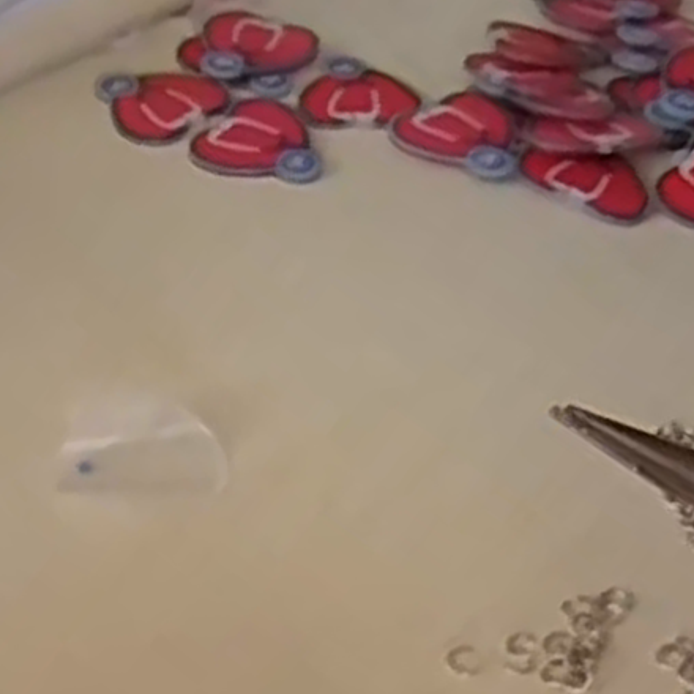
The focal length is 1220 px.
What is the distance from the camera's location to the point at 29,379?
386 mm

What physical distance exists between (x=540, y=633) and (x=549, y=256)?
15.9 centimetres

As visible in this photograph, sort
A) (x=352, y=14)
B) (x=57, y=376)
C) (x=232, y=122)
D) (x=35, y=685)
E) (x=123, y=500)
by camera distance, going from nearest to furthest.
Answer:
(x=35, y=685) < (x=123, y=500) < (x=57, y=376) < (x=232, y=122) < (x=352, y=14)

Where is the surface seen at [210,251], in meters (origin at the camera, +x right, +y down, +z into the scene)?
(-0.050, -0.035, 0.442)

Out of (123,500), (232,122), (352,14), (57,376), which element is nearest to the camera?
(123,500)

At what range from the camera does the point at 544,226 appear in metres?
0.458

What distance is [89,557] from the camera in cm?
33.9

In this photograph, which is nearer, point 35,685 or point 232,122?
point 35,685

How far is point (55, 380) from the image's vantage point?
387 millimetres

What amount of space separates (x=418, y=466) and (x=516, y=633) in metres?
0.064

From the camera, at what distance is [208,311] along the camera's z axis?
1.380 feet

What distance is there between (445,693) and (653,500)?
0.315ft

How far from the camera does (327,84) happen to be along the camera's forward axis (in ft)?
1.712

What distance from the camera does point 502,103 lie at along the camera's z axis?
50.4 centimetres

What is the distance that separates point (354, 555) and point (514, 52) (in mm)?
270

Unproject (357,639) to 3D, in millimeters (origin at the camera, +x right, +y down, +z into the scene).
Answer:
(3, 79, 331)

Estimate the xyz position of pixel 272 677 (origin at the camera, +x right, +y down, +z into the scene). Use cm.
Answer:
(-2.0, 8.7, 32.1)

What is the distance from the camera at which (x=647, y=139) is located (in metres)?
0.489

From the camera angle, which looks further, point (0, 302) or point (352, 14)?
point (352, 14)

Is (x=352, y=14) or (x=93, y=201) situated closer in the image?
(x=93, y=201)

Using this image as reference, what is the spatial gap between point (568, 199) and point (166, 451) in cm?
19.4

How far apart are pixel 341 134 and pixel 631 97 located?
128 millimetres

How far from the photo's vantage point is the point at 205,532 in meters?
0.348
